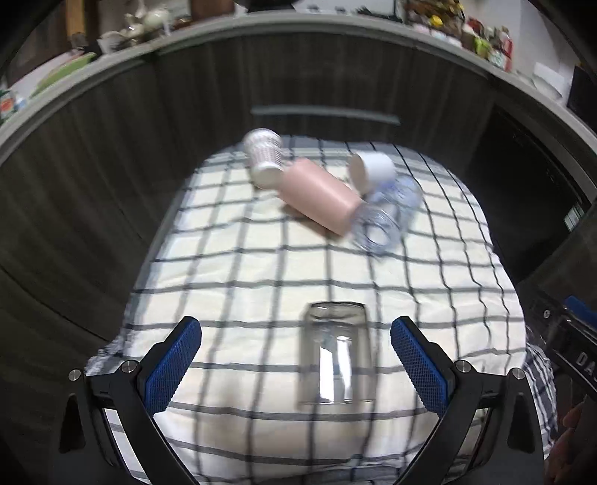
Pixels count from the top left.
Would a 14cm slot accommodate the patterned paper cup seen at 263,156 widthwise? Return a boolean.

true

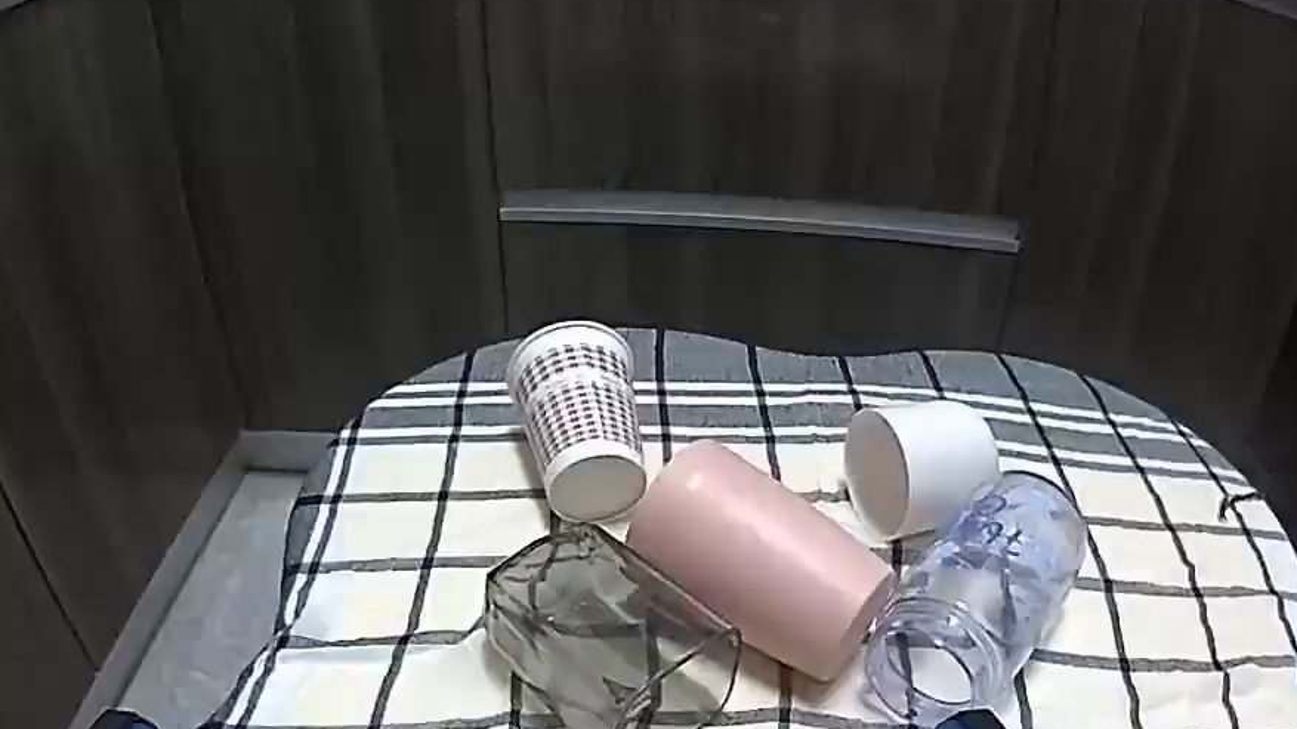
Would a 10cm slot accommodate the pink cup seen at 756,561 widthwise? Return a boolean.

true

